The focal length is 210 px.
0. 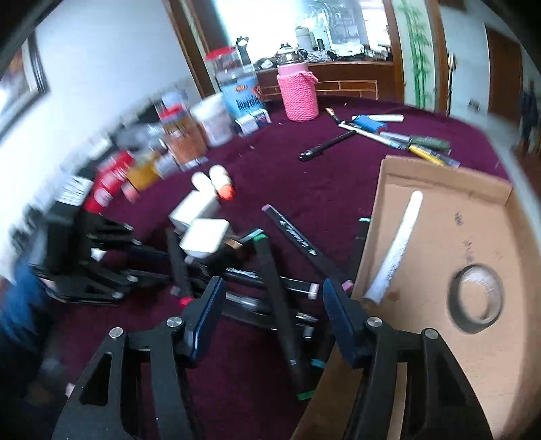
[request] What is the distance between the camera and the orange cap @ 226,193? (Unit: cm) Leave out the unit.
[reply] 28.7
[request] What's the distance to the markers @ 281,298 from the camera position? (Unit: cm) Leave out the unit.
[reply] 15.2
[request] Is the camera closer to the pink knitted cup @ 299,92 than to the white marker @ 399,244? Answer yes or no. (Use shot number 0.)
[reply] No
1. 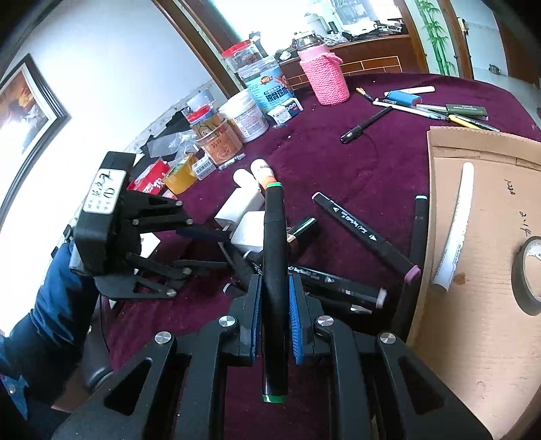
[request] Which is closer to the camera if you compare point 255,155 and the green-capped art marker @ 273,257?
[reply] green-capped art marker @ 273,257
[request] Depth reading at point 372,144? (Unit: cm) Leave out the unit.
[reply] 25.0
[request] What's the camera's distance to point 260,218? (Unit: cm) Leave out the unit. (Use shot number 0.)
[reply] 25.3
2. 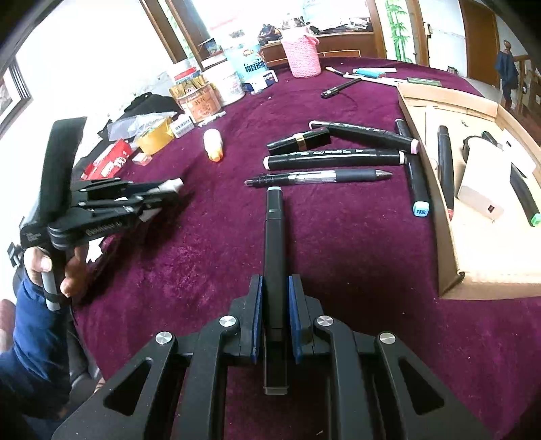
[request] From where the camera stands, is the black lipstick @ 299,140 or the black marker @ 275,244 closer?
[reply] black marker
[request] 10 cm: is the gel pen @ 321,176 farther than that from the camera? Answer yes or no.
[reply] Yes
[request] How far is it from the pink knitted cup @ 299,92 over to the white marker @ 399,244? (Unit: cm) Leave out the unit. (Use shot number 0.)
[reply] 38.3
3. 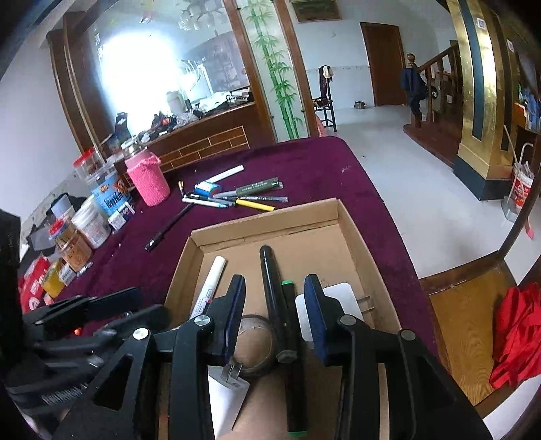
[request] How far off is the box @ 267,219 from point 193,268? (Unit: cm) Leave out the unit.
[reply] 11.6
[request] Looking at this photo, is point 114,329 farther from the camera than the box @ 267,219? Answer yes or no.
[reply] No
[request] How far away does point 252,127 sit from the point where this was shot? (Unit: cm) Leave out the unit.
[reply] 105.2
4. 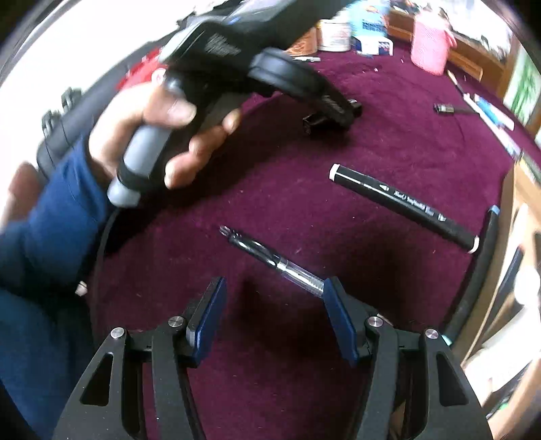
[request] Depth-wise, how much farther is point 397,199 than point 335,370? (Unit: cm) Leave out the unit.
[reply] 2.8
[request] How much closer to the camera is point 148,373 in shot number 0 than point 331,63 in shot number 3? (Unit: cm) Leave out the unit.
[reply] 298.9
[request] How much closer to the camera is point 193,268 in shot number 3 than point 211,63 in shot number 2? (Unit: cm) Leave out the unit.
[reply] 83.7
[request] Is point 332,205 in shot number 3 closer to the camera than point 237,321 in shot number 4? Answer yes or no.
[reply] No
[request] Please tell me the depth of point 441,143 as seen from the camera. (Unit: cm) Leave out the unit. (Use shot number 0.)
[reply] 24.5
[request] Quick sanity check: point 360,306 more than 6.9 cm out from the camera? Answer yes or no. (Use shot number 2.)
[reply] Yes
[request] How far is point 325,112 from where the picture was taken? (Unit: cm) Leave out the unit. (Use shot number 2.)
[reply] 27.7
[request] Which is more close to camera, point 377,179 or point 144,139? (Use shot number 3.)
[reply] point 144,139
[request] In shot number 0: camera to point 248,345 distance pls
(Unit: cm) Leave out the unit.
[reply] 15.5
